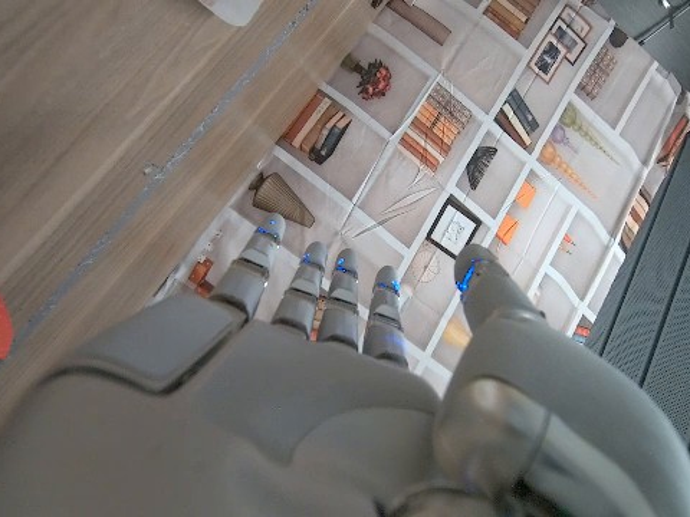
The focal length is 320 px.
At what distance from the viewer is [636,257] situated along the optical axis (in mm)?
1620

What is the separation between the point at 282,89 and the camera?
0.500 metres

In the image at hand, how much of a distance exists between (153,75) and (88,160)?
0.243ft

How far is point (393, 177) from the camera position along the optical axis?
2.254 ft

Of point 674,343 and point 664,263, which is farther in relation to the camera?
point 664,263

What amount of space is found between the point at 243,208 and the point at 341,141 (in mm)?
237

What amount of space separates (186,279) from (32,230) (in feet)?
1.170

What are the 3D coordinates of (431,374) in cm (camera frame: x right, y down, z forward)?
(18.9, 23.2, 67.6)

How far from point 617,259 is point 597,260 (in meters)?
0.067

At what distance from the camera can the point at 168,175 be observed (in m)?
0.356

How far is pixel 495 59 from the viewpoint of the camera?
769 millimetres

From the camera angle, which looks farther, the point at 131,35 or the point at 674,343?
the point at 674,343

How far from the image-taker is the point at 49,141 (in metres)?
0.203

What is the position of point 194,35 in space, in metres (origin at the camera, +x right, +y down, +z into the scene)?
(-0.116, -0.160, 0.258)

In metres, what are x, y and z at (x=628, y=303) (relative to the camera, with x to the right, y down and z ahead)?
(1.379, 0.204, 1.492)

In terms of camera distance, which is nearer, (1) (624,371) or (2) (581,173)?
(2) (581,173)

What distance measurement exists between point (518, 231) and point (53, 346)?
2.753ft

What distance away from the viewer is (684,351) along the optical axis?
1.184m

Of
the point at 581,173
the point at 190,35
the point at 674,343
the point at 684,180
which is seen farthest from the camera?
the point at 684,180

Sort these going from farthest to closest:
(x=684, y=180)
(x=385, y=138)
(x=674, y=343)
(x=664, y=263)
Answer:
(x=684, y=180) > (x=664, y=263) > (x=674, y=343) > (x=385, y=138)

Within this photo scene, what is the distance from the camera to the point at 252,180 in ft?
2.050

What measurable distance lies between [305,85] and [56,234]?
452 mm

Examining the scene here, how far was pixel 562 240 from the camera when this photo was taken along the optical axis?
2.521 ft
